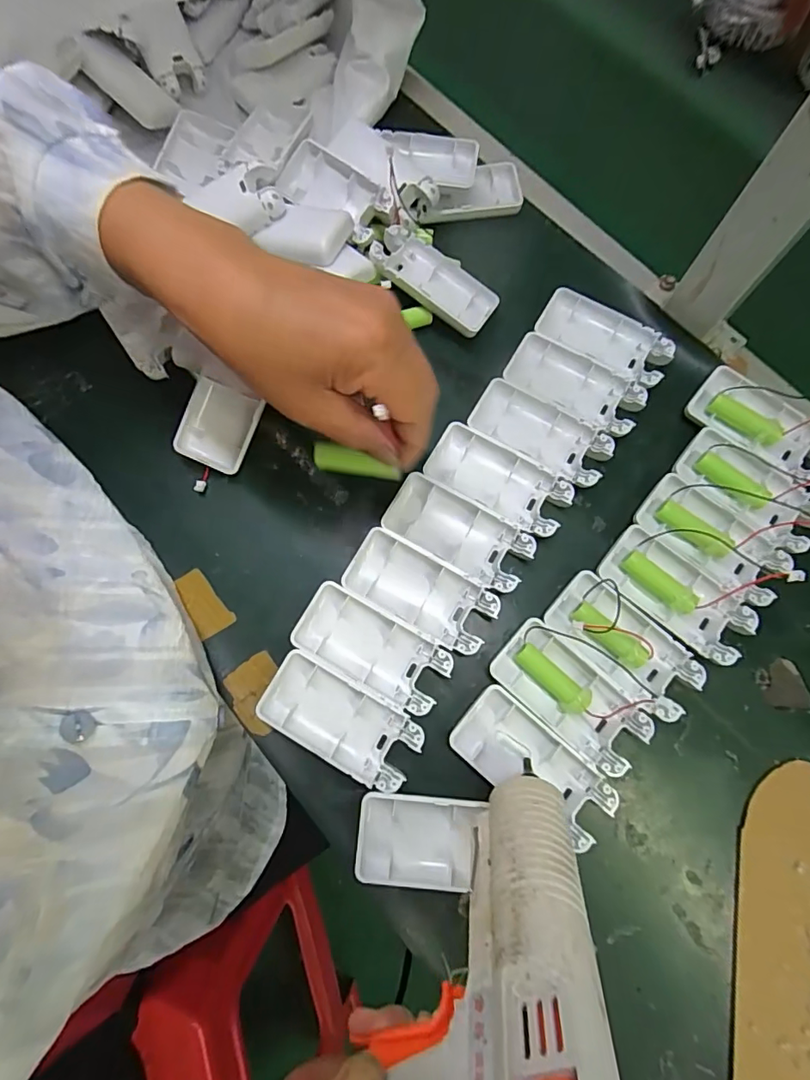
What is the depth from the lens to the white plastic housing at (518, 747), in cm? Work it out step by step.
Edges: (457, 724), (595, 842)
True size parallel to the image plane: about 10.7 cm
Size in pixels = sqrt((595 - 457)^2 + (842 - 724)^2) = 182 px
Focal length: about 500 px
Depth = focal length * true size / size in pixels = 500 * 10.7 / 182 = 29.4 cm
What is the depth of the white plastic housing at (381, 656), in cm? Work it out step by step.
Edges: (299, 618), (434, 703)
True size parallel to the image plane: about 9.8 cm
Size in pixels = sqrt((434 - 299)^2 + (703 - 618)^2) = 160 px
Depth = focal length * true size / size in pixels = 500 * 9.8 / 160 = 30.6 cm
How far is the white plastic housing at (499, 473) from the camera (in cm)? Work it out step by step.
Edges: (431, 453), (559, 525)
True size parallel to the image plane: about 9.9 cm
Size in pixels = sqrt((559 - 431)^2 + (525 - 453)^2) = 147 px
Depth = focal length * true size / size in pixels = 500 * 9.9 / 147 = 33.7 cm
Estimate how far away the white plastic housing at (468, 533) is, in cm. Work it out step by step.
Edges: (389, 505), (519, 581)
True size parallel to the image plane: about 10.0 cm
Size in pixels = sqrt((519 - 389)^2 + (581 - 505)^2) = 151 px
Depth = focal length * true size / size in pixels = 500 * 10.0 / 151 = 33.1 cm
